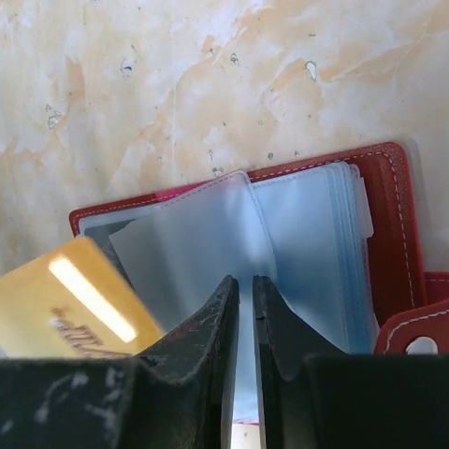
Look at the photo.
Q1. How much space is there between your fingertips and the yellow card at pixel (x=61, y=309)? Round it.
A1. 6 centimetres

